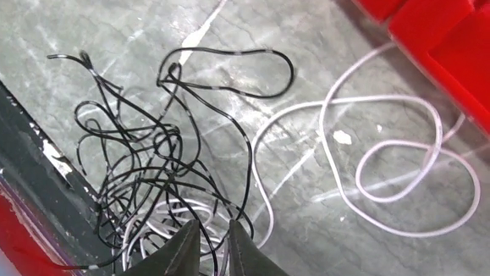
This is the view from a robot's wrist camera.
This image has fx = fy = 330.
The straight-line distance between the gripper tips and the red plastic compartment tray located at (440, 22) is 10.8 cm.
